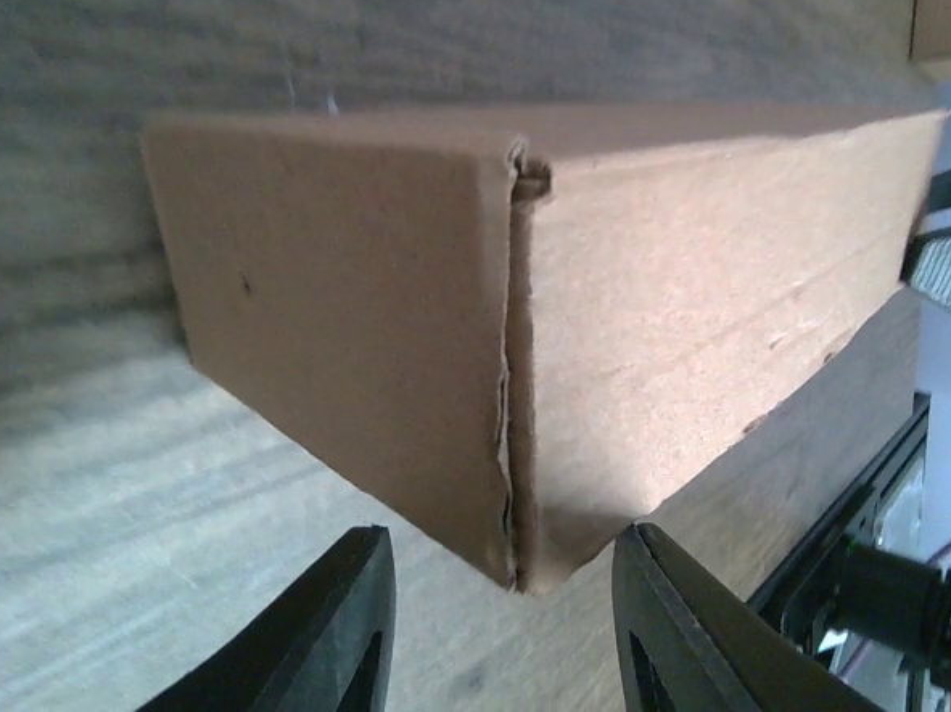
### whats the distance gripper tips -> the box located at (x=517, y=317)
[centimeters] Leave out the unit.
4.9

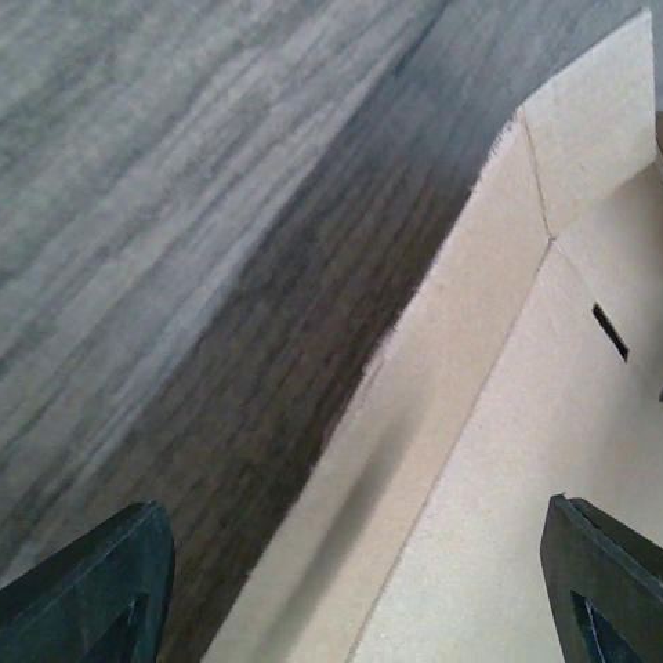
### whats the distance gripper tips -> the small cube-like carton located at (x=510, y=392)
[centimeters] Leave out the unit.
8.9

